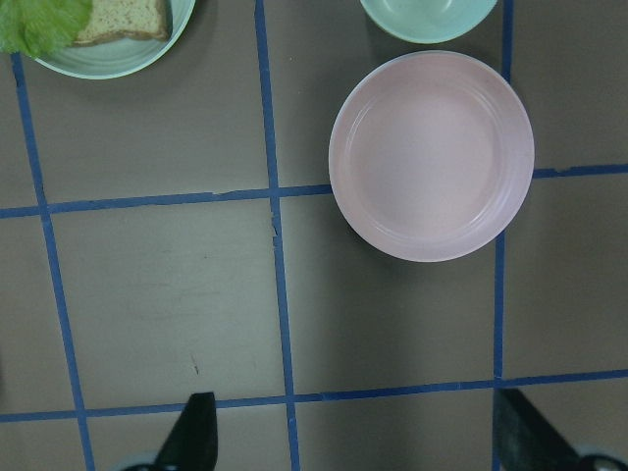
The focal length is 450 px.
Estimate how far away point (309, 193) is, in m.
0.480
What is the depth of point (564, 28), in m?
0.451
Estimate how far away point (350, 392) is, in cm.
52.6
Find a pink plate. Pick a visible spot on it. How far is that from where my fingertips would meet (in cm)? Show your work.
Where the fingertips would meet: at (351, 400), depth ≈ 16.0 cm
Pink plate: at (433, 142), depth ≈ 46.6 cm
Ahead = object depth - fingertip depth = 46.6 - 16.0 = 30.6 cm
Right of the fingertips ≈ 10.7 cm
Down from the fingertips ≈ -15.4 cm
Total distance = sqrt(ahead^2 + right^2 + down^2) = sqrt(30.6^2 + 10.7^2 + (-15.4)^2) = 35.9 cm
